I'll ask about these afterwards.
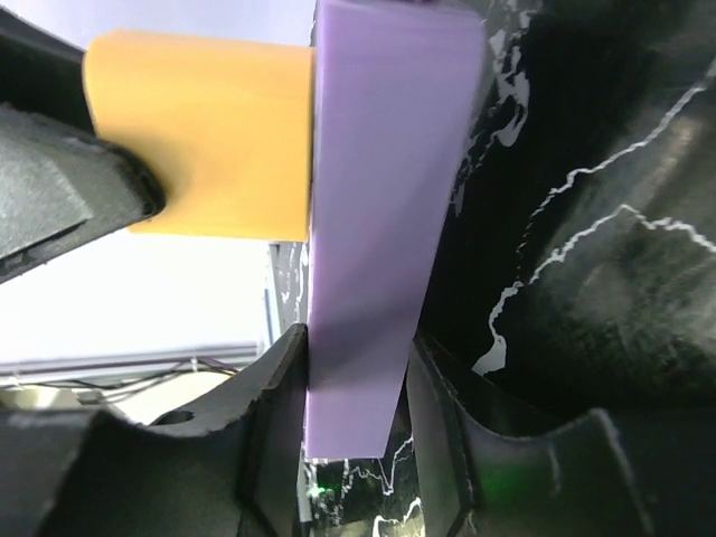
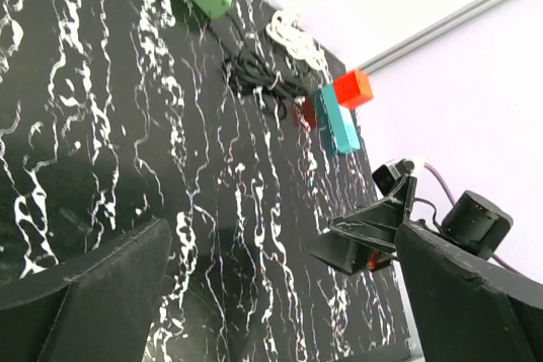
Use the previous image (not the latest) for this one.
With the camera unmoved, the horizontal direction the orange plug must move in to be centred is right.
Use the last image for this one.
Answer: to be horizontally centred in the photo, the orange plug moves left.
